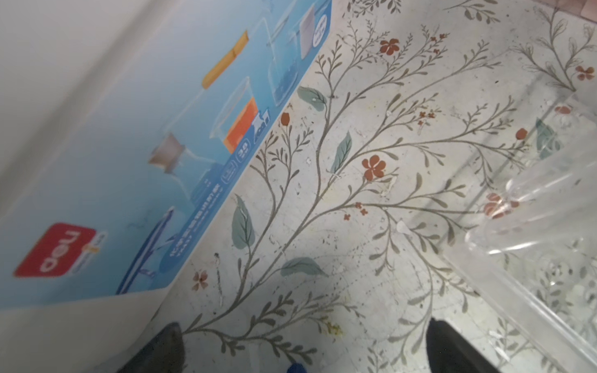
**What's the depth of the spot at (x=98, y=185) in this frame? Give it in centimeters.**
About 8.0 cm.

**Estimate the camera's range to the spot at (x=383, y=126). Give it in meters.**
About 0.182 m.

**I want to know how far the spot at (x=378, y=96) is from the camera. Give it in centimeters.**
About 18.9 cm.

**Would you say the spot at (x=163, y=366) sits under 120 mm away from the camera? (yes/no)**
Yes.

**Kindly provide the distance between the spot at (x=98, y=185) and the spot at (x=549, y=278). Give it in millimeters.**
About 208 mm.

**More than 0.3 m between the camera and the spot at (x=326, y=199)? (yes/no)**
No.

